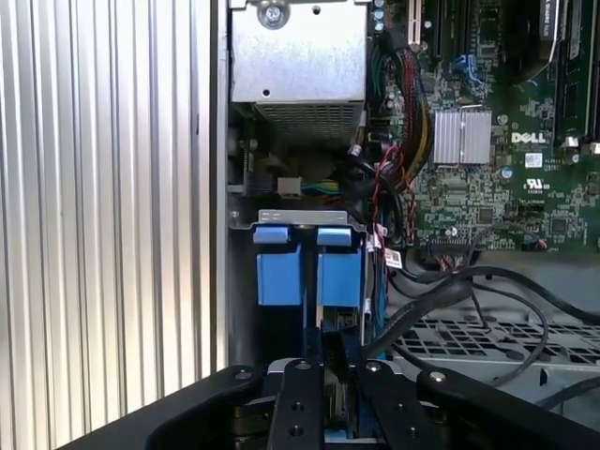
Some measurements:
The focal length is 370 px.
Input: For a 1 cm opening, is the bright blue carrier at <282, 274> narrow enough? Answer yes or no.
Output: No
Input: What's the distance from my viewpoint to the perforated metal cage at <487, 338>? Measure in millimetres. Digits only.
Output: 274
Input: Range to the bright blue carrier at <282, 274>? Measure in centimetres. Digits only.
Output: 18.7
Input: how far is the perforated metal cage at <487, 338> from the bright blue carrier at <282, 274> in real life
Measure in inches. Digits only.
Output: 7.2
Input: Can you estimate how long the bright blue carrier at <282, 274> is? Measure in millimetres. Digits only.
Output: 39
